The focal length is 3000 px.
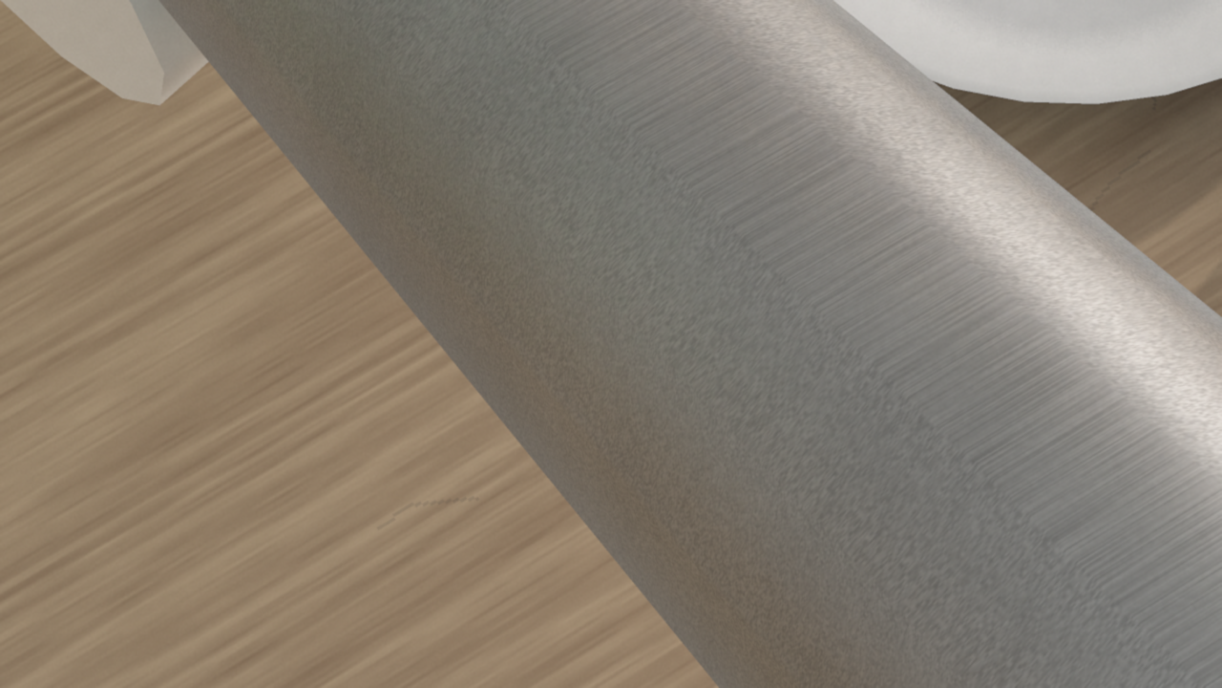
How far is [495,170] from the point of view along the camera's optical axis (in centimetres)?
36.8

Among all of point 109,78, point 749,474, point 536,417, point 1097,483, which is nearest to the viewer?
point 1097,483

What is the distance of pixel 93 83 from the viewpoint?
68.6 cm

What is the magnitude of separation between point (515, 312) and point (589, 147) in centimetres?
2.2

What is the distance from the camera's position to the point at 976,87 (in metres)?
0.664

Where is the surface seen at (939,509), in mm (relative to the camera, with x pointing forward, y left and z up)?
(299, -33, -16)

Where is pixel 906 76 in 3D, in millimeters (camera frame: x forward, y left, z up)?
(368, -36, 33)

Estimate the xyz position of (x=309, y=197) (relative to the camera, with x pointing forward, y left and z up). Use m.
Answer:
(0.677, 0.068, 0.033)

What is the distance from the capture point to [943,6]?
2.245 ft

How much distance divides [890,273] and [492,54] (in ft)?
0.254

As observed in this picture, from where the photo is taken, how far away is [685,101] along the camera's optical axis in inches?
14.01

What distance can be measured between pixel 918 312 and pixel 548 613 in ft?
1.098

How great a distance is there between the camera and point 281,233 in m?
0.674

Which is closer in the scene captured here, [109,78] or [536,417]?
[536,417]

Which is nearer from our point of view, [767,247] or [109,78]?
[767,247]

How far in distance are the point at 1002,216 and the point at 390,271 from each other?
10.1 cm

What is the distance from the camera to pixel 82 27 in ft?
1.749

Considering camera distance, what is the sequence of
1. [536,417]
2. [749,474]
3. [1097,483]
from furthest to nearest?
[536,417] > [749,474] > [1097,483]

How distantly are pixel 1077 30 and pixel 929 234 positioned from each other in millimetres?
368

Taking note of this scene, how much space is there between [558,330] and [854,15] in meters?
0.333

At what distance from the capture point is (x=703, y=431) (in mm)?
327

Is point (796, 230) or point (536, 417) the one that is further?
point (536, 417)

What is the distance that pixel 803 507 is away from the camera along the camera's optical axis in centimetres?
31.1
